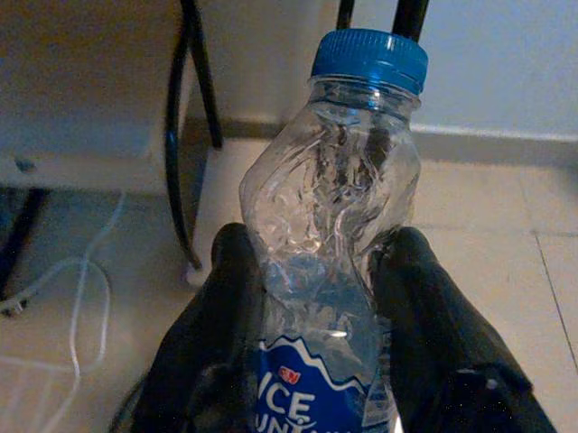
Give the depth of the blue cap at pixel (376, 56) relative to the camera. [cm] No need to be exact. Around 7 centimeters
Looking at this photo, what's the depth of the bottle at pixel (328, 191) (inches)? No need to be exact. Around 3 inches
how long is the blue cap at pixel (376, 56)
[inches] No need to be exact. Around 1 inch
